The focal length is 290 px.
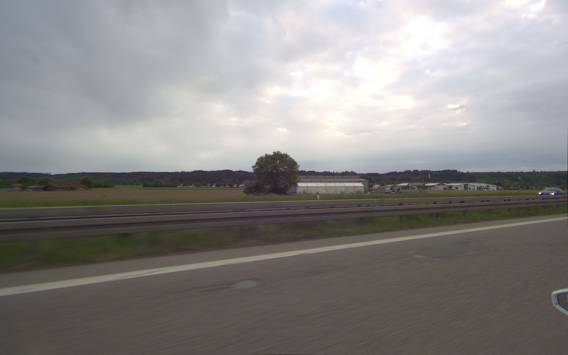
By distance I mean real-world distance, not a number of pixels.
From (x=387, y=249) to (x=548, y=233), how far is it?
6334 millimetres

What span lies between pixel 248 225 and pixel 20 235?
4.09 meters

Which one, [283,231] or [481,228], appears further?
[481,228]

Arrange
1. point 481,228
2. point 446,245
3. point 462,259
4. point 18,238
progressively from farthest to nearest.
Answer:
1. point 481,228
2. point 446,245
3. point 462,259
4. point 18,238

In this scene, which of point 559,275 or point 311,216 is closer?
point 559,275

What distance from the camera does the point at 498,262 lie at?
552 centimetres

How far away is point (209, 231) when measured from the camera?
7.54 metres

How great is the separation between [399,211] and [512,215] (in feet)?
24.5

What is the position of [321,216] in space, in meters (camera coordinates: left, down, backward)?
(-0.98, 0.98, -8.08)

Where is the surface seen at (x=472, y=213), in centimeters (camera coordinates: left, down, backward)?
(-836, 146, -1308)

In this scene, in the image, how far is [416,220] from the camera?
10.7 meters

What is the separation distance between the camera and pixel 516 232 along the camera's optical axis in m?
9.02

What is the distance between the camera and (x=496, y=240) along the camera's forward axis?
25.0ft

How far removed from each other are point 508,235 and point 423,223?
2.40 m

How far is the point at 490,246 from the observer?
6.88 metres

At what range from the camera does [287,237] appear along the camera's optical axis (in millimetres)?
7156

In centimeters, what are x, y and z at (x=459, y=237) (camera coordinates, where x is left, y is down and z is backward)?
(-477, 153, -802)

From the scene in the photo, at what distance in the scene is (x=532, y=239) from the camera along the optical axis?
782cm

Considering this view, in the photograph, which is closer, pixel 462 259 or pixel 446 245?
pixel 462 259

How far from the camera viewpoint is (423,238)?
25.3ft

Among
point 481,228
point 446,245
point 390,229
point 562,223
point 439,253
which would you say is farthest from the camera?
point 562,223

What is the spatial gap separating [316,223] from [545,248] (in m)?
5.73

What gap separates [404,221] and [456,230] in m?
1.52
